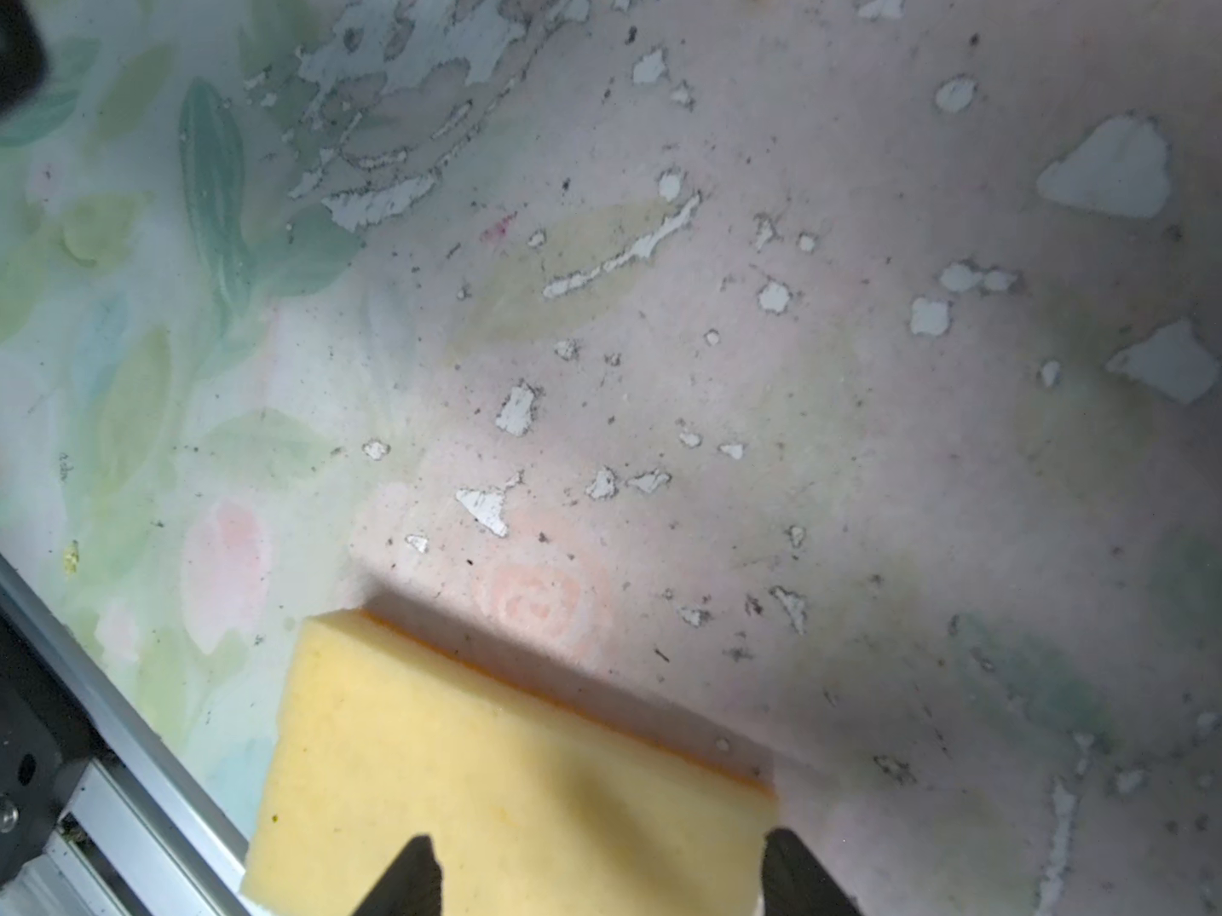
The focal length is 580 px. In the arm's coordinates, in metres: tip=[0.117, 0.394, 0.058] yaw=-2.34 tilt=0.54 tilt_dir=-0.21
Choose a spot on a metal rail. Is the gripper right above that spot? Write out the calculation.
Metal rail: pixel (133, 797)
Where the gripper would land: (626, 793)
Gap right in the picture ≈ -0.169 m
Gap up in the picture ≈ -0.030 m
Picture right, in the arm's axes = (cos(yaw), sin(yaw)) = (cos(-2.34), sin(-2.34)) = (-0.696, -0.718)
Picture up, in the arm's axes = (-sin(yaw), cos(yaw)) = (0.718, -0.696)
Move = gap right × picture right + gap up × picture up = -0.169 × (-0.696, -0.718) + (-0.030) × (0.718, -0.696) = (0.096, 0.142) m
New position = tip + move = (0.117, 0.394) + (0.096, 0.142) = (0.213, 0.536) m
Length of the move = √(0.096² + 0.142²) = 0.171 m
Lined up (within 0.02 m)? 0.171 ≥ 0.02, so no
